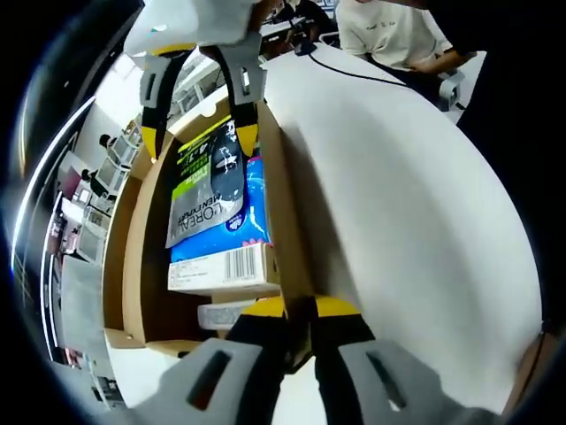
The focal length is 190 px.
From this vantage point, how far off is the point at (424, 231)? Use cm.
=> 14.7 cm
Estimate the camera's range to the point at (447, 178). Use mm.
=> 154 mm
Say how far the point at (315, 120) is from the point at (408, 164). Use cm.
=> 15.1 cm
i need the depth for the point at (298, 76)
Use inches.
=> 13.7 in
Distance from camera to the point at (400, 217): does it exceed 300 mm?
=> No
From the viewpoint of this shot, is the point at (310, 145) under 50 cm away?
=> Yes
